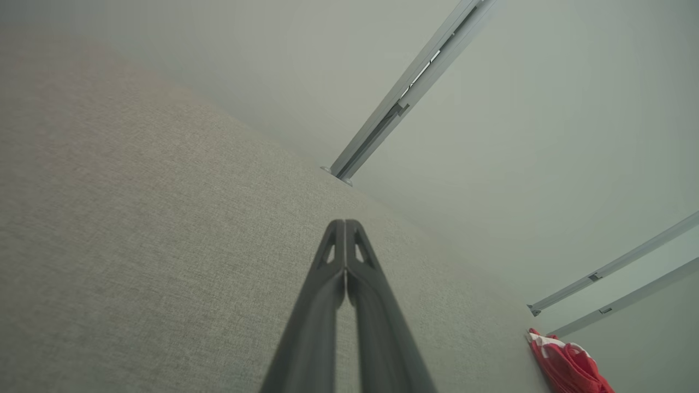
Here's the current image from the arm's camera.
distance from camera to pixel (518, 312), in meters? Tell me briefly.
Looking through the camera, pixel (518, 312) is about 0.566 m away.
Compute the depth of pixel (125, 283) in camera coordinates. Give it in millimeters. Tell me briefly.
Relative to the camera, pixel (125, 283) sits at a depth of 166 mm.
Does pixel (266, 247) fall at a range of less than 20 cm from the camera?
no
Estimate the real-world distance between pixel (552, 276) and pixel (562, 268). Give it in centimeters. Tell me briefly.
The real-world distance between pixel (552, 276) and pixel (562, 268) is approximately 5.1 cm.
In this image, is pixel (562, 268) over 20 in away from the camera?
yes
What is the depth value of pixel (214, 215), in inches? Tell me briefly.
The camera is separated from pixel (214, 215) by 9.6 in.
